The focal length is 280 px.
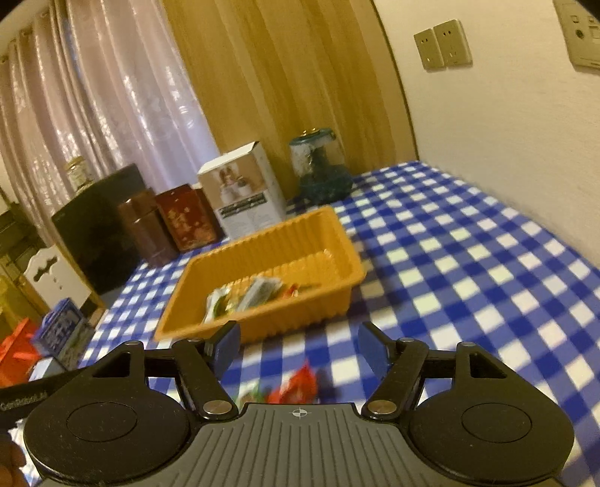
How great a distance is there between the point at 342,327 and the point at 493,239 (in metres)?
0.264

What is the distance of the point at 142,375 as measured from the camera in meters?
0.064

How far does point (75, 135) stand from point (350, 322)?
6.321 ft

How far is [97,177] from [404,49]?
1742 millimetres

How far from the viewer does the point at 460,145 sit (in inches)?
19.29

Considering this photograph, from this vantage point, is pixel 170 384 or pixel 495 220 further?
pixel 495 220

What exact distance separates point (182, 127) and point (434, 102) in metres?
1.342

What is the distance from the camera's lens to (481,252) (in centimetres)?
33.6

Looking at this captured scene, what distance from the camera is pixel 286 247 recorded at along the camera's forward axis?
0.478 m

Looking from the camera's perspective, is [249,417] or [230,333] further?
[230,333]

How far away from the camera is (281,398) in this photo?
0.235 meters

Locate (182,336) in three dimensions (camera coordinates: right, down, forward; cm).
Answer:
(-14.4, 9.5, 31.0)

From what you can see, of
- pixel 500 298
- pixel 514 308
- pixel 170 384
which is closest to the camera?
pixel 514 308

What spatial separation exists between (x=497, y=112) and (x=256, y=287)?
0.490 metres

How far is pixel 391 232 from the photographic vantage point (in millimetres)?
459

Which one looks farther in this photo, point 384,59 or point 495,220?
point 384,59

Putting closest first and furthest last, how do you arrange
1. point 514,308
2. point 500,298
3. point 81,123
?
point 514,308 < point 500,298 < point 81,123

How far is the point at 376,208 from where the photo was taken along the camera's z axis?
21.64 inches

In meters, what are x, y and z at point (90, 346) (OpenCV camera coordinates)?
(-0.444, 0.186, 0.448)

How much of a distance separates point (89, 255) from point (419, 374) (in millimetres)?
1129

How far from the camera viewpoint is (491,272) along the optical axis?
0.301m

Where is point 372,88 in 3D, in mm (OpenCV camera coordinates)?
(185, -442, 613)

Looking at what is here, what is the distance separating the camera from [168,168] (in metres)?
1.456
